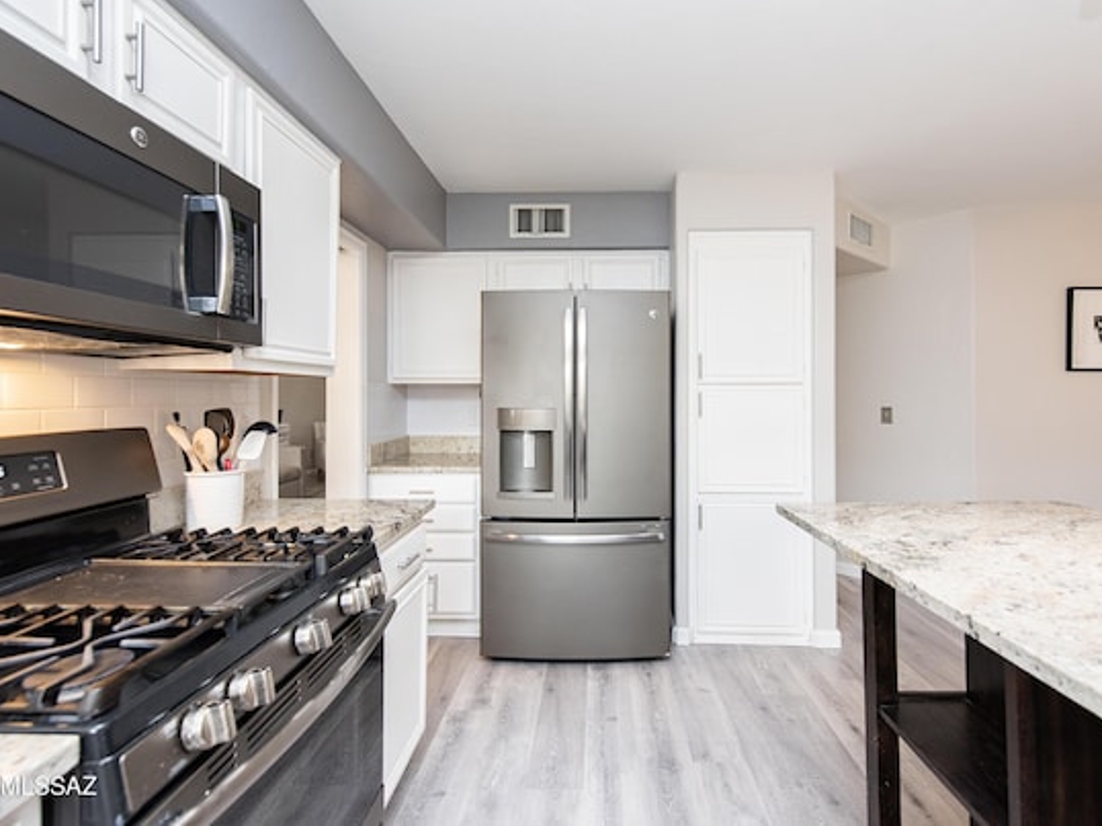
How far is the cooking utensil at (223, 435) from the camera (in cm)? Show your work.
Edges: (210, 408), (226, 468)
Physical size ≈ 18.9 cm
Size in the image = √((226 - 210)² + (468 - 408)²) = 62 px
Focal length ≈ 620 px
Distance = focal length × physical size / size in the image = 620 × 18.9 / 62 = 189.0 cm
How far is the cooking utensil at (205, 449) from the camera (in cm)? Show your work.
Edges: (205, 427), (205, 471)
Physical size ≈ 12.1 cm
Size in the image = 471 - 427 = 44 px
Distance = focal length × physical size / size in the image = 620 × 12.1 / 44 = 170.5 cm
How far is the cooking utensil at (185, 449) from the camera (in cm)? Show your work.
Edges: (171, 422), (201, 472)
Physical size ≈ 15.7 cm
Size in the image = √((201 - 171)² + (472 - 422)²) = 58 px
Distance = focal length × physical size / size in the image = 620 × 15.7 / 58 = 167.8 cm
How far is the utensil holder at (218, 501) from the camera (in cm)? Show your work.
Edges: (214, 471), (214, 532)
Physical size ≈ 16.5 cm
Size in the image = 532 - 471 = 61 px
Distance = focal length × physical size / size in the image = 620 × 16.5 / 61 = 167.7 cm
